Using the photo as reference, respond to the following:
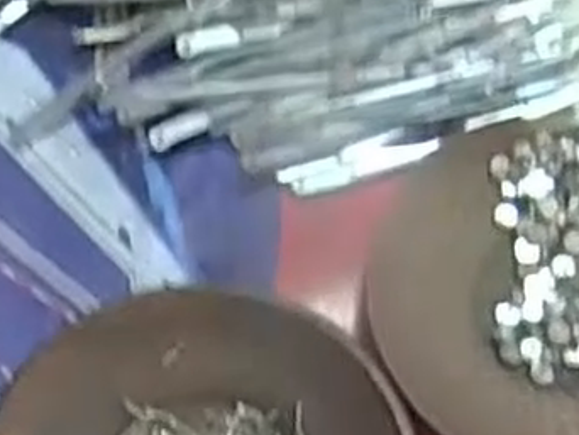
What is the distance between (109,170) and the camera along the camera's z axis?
37.1cm

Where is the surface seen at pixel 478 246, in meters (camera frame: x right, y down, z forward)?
(0.057, 0.009, 0.356)

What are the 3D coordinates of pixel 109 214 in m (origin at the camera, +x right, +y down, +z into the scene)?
(-0.055, -0.001, 0.364)

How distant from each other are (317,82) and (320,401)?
103 millimetres

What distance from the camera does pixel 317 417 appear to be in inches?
12.87

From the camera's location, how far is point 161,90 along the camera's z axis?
0.378 meters

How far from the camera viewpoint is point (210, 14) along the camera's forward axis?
0.380 meters

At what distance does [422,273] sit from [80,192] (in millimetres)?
108

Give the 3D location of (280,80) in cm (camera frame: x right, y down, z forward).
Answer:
(-0.3, -4.3, 37.4)

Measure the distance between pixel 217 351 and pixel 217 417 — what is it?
19mm

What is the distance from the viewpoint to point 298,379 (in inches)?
13.04

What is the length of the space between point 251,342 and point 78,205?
73 millimetres

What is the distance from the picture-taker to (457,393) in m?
0.332

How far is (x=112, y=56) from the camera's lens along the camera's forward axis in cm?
38.2

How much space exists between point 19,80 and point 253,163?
8.2 cm

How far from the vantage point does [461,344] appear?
0.342 metres

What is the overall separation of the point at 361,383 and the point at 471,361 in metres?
0.035

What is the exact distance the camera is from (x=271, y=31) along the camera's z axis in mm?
381
